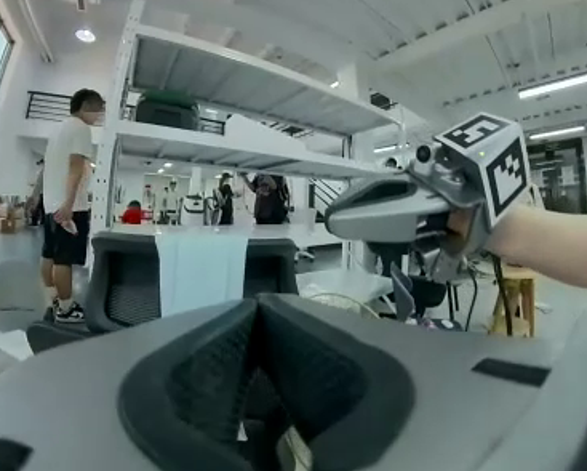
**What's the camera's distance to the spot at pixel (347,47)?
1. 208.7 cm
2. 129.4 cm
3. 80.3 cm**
1

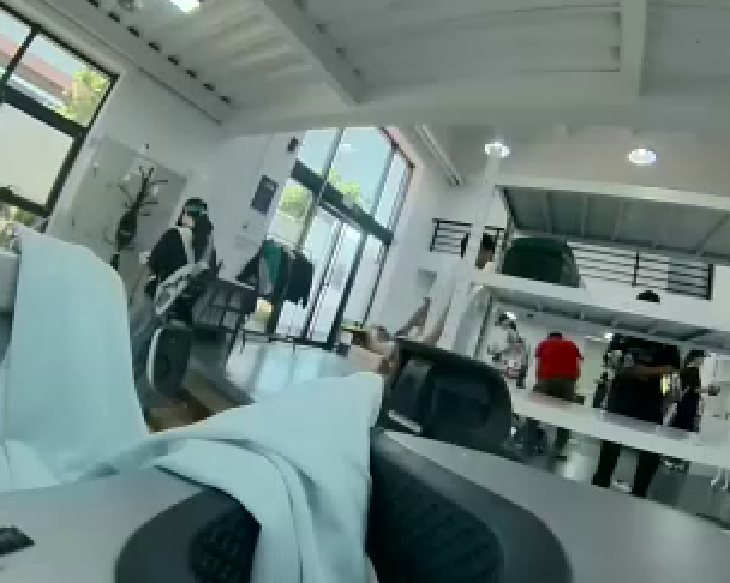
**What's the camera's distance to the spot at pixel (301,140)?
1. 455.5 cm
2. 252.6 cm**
1

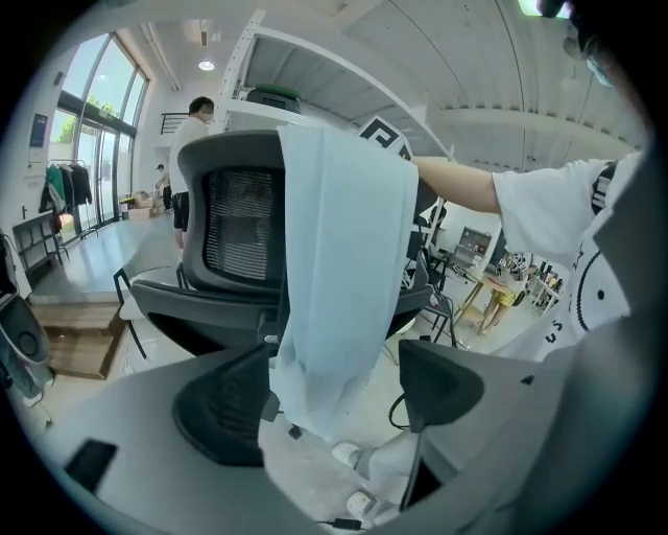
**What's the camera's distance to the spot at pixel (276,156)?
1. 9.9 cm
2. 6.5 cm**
1

